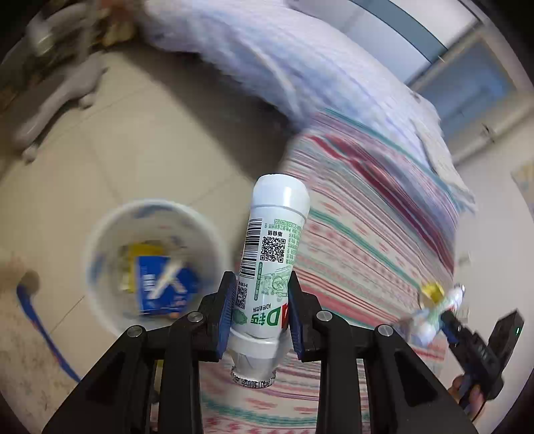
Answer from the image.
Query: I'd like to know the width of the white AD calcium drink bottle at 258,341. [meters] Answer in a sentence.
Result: Width-wise, the white AD calcium drink bottle at 258,341 comes in at 0.023 m.
